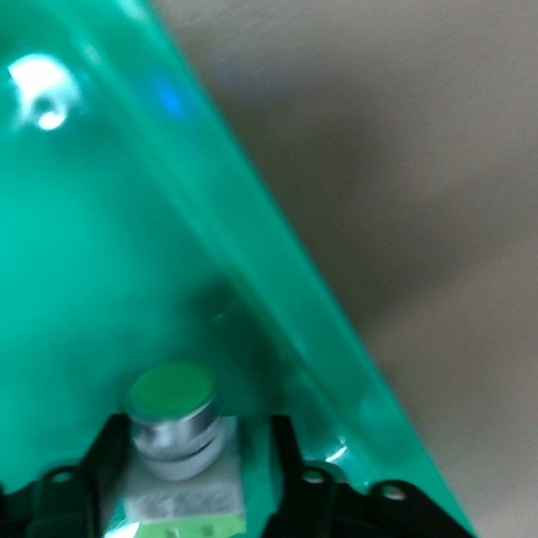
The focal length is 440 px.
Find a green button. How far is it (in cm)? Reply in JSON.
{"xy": [174, 389], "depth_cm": 12.6}
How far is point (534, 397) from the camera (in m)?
0.165
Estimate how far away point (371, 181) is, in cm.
12.6
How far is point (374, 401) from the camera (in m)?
0.139
